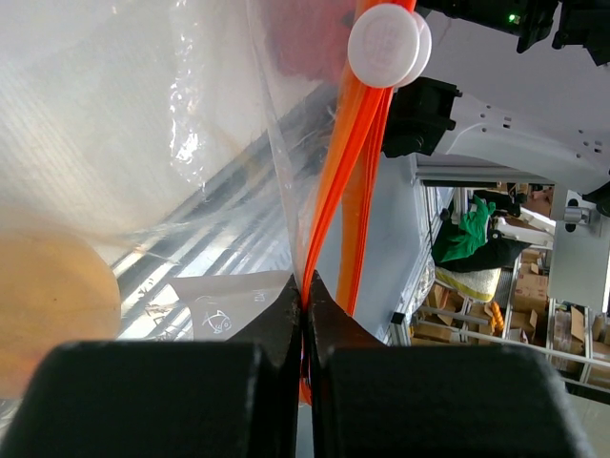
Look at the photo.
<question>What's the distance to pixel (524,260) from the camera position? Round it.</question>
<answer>About 422 cm</answer>
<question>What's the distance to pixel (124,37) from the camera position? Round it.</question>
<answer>About 26 cm</answer>
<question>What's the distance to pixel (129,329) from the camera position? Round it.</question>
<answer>About 29 cm</answer>
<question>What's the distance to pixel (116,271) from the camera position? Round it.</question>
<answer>About 28 cm</answer>
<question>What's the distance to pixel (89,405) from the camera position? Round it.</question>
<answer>About 3 cm</answer>
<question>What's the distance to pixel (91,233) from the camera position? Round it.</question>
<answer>About 26 cm</answer>
